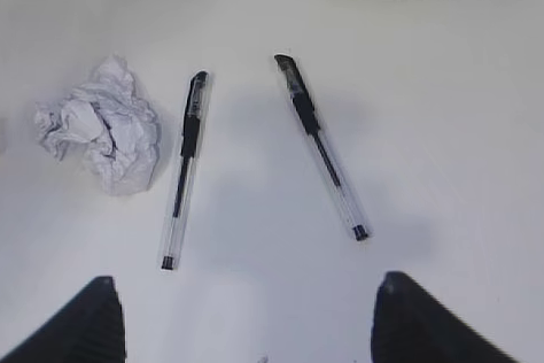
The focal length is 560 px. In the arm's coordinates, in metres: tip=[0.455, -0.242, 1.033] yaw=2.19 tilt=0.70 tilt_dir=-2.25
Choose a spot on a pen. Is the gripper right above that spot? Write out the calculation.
Pen: pixel (332, 171)
Going straight down, the gripper lands at: (323, 302)
Error right in the picture ≈ 0.009 m
Error up in the picture ≈ 0.087 m
Picture right, in the arm's axes = (cos(yaw), sin(yaw)) = (cos(2.19), sin(2.19)) = (-0.580, 0.814)
Picture up, in the arm's axes = (-sin(yaw), cos(yaw)) = (-0.814, -0.580)
Move = error right × picture right + error up × picture up = 0.009 × (-0.580, 0.814) + 0.087 × (-0.814, -0.580) = (-0.076, -0.043) m
Goal = tip + move = (0.455, -0.242) + (-0.076, -0.043) = (0.379, -0.285) m
Length of the move = √((-0.076)² + (-0.043)²) = 0.087 m
Lined up (within 0.02 m)? 0.087 ≥ 0.02, so no
